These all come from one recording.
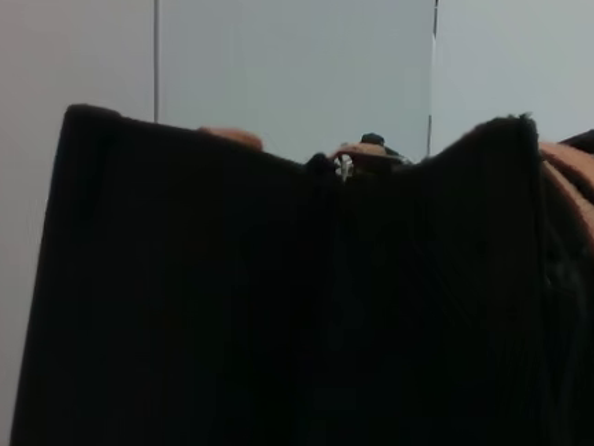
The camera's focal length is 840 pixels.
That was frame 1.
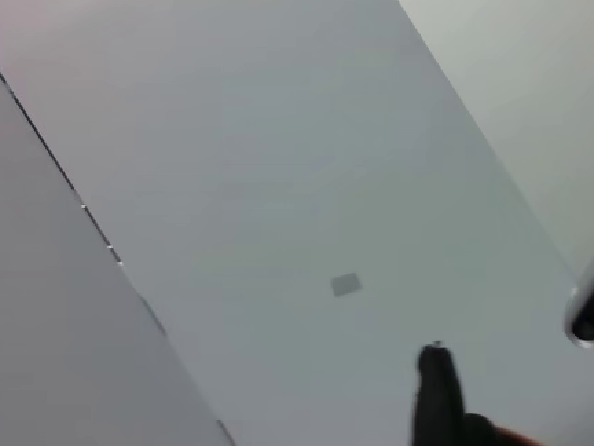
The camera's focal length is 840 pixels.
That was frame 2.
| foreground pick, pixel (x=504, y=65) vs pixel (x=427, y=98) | pixel (x=427, y=98) |
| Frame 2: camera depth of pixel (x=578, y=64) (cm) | 154 |
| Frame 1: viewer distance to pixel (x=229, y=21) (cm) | 61 |
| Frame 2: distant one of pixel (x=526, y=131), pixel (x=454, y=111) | pixel (x=526, y=131) |
